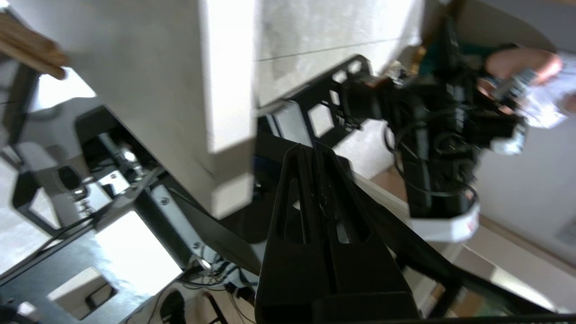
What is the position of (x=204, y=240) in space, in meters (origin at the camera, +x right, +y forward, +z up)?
(-0.115, 0.417, -0.106)

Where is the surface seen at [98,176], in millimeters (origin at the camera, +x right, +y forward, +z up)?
(-378, 594, -21)

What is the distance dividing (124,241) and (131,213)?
0.038 meters

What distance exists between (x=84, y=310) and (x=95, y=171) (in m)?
0.300

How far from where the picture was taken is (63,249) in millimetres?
345

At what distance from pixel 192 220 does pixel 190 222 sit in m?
0.020

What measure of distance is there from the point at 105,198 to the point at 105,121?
167 mm

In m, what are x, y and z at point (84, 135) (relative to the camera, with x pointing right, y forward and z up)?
(-0.367, 0.535, 0.056)

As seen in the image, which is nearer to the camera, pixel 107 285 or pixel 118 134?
pixel 107 285

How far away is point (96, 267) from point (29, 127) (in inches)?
11.85

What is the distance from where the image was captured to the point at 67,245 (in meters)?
0.346

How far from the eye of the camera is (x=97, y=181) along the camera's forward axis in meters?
0.597

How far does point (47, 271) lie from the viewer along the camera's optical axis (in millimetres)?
341

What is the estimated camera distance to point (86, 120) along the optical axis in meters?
0.529

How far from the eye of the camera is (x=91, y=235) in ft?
1.171

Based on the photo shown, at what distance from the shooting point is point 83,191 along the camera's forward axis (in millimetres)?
415

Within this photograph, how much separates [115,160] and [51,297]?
31.7 centimetres

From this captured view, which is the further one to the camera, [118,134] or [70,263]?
[118,134]

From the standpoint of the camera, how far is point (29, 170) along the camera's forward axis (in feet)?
1.669

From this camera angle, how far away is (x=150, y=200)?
0.397 metres

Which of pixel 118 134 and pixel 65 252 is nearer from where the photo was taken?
pixel 65 252
